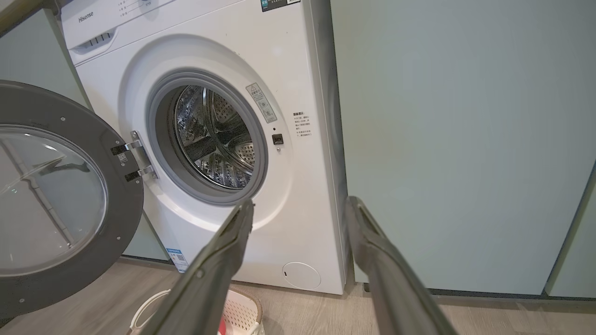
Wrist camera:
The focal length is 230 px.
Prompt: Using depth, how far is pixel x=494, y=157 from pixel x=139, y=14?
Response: 0.722 m

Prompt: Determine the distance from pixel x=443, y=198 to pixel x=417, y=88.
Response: 0.221 m

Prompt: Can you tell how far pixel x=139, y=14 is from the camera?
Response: 0.438 m

